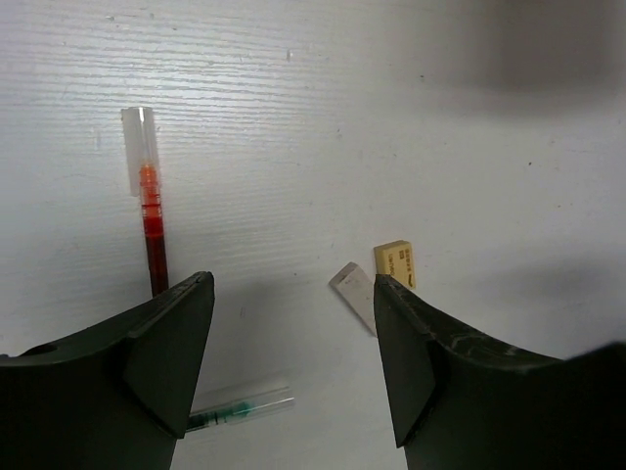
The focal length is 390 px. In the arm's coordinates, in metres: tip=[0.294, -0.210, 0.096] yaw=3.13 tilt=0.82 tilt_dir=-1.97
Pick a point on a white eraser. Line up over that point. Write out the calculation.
White eraser: at (350, 283)
Where the gripper would land: (244, 249)
Gap right in the picture ~ 0.064 m
Gap up in the picture ~ -0.024 m
Picture right, in the arm's axes = (cos(yaw), sin(yaw)) = (cos(3.13), sin(3.13)) = (-1.000, 0.012)
Picture up, in the arm's axes = (-sin(yaw), cos(yaw)) = (-0.012, -1.000)
Move = gap right * picture right + gap up * picture up = 0.064 * (-1.000, 0.012) + (-0.024) * (-0.012, -1.000) = (-0.064, 0.025) m
New position = tip + move = (0.294, -0.210) + (-0.064, 0.025) = (0.230, -0.185) m
Distance to move = sqrt((-0.064)**2 + 0.025**2) = 0.069 m
Lined up to begin with (within 0.02 m)? 0.069 >= 0.02, so no
